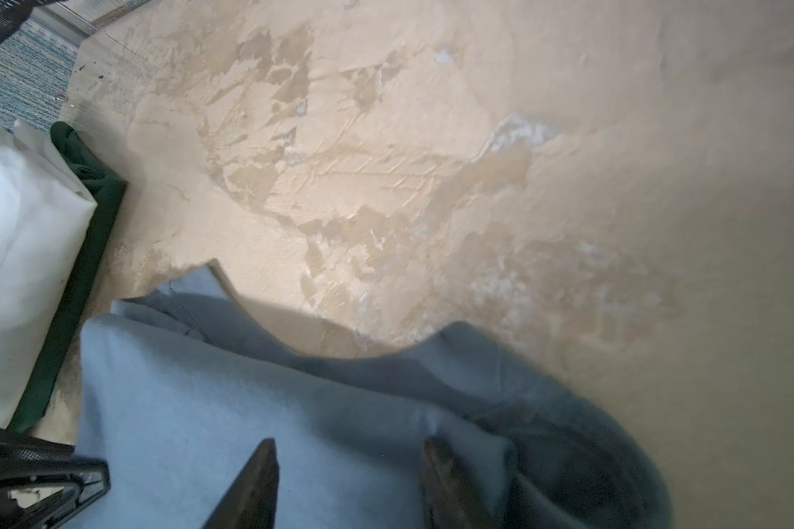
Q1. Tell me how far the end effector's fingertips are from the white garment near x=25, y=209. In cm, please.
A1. ~29.8 centimeters.

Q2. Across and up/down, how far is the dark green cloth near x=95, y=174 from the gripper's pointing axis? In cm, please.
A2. Left: 21.6 centimeters, up: 2.5 centimeters.

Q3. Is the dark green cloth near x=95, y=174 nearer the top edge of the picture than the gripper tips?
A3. Yes.

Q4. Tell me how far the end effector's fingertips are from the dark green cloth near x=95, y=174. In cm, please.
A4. ~32.2 centimeters.

